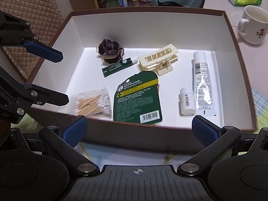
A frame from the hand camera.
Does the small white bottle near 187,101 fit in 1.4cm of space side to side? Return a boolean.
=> False
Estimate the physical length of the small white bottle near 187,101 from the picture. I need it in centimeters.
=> Approximately 5.1cm
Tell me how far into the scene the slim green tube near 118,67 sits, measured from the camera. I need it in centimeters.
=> Approximately 39.0cm
